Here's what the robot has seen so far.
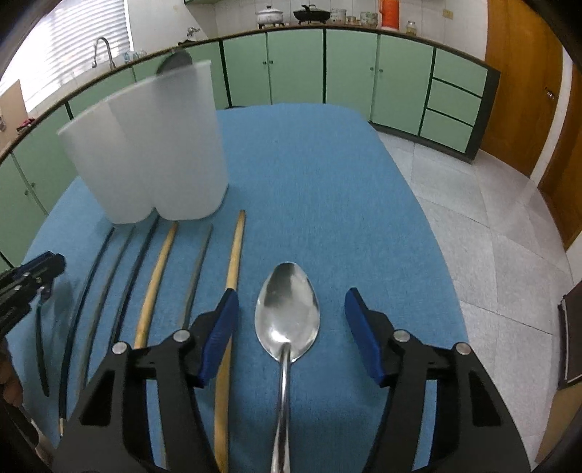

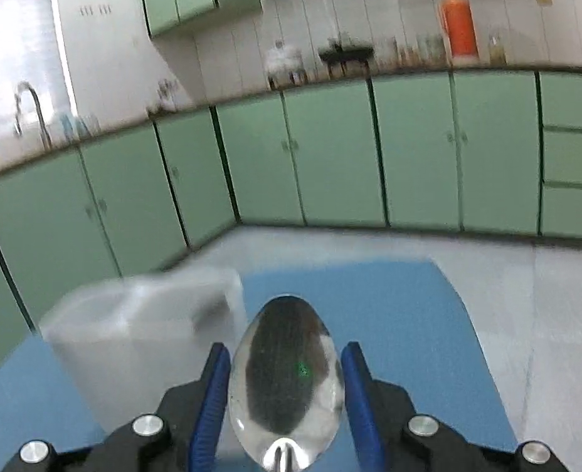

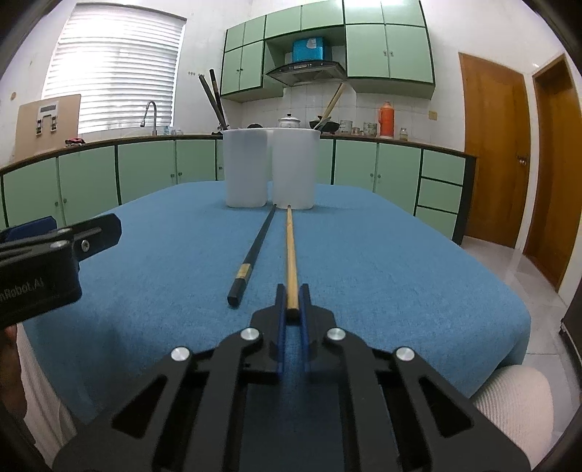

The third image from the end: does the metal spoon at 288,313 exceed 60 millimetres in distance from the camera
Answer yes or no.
Yes.

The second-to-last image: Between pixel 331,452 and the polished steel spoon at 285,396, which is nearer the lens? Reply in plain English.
The polished steel spoon at 285,396, by the look of it.

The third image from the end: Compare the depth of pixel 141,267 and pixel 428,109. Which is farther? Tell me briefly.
Pixel 428,109, by depth.

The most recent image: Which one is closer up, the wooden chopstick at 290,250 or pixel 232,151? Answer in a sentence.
Pretty sure it's the wooden chopstick at 290,250.

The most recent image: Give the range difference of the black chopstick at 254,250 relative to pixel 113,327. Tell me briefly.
Around 100 millimetres, I think.

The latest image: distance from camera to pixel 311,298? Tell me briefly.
136 millimetres from the camera.

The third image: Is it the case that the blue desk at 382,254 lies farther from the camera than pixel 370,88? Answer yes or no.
No.

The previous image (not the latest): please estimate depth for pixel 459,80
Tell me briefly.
About 1361 millimetres from the camera.

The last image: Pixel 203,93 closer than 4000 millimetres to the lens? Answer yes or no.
Yes.

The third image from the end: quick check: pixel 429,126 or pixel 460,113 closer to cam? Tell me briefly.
Pixel 460,113, by the look of it.

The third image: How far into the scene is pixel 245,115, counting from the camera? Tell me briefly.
Around 2616 millimetres.

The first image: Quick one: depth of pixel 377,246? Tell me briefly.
Maybe 155 millimetres.

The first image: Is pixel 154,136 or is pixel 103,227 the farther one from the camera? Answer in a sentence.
It's pixel 103,227.

